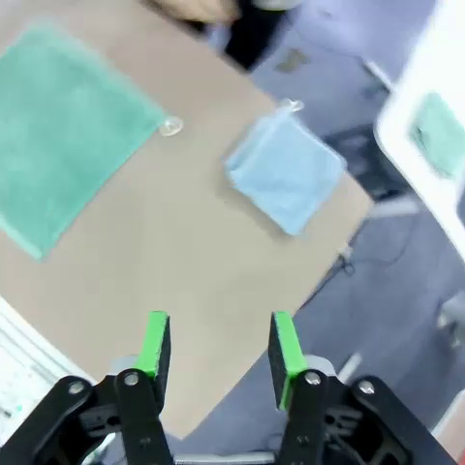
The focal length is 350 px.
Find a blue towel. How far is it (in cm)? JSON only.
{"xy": [282, 167], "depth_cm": 59.8}
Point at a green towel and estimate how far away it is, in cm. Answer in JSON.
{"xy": [47, 125], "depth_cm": 53.9}
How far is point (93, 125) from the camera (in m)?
0.556
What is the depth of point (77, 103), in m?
0.550
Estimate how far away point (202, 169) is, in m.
0.594
